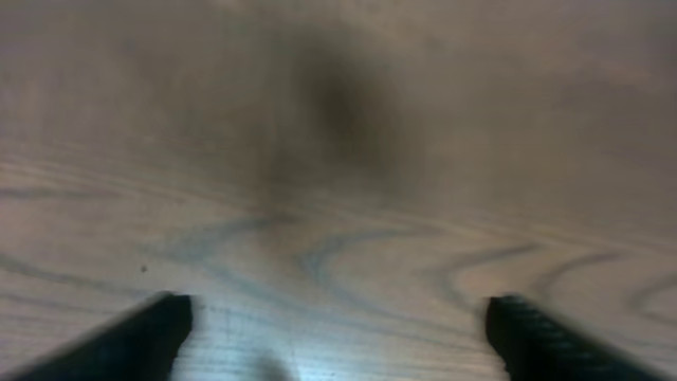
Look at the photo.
Check which of the point at 382,273 and the point at 152,324 is farther from the camera. Return JSON.
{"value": "point at 382,273"}
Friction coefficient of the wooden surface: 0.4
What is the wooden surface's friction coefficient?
The wooden surface's friction coefficient is 0.4.
Depth to the point at 646,331, please. (in centimetres) Round it. Return JSON.
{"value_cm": 31}
If you measured straight from the wooden table at 339,159 to the point at 152,324 with a ruler, what would you get in centimetres? Round it. Return JSON.
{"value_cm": 23}
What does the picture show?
A blurry close view of a brown wood-grain surface, with two dark gripper tips at the lower edge and a faint dark shadow near the top.
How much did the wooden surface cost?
I can't tell its price from the photo.
